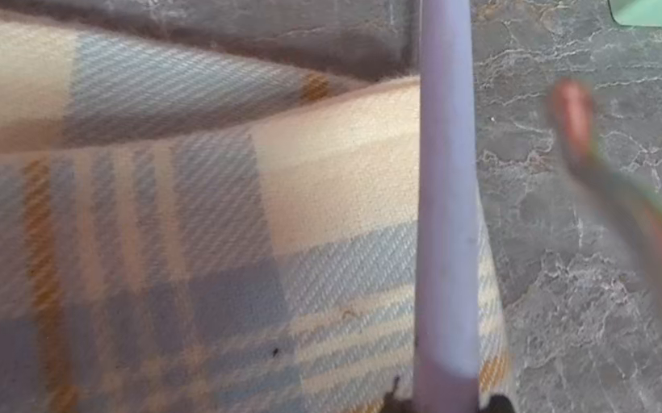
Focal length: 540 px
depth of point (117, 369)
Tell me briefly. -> About 16 centimetres.
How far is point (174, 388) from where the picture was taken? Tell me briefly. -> It's 16 centimetres away.
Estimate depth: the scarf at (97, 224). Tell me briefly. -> The scarf at (97, 224) sits about 17 centimetres away.
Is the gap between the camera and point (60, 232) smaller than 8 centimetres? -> No.
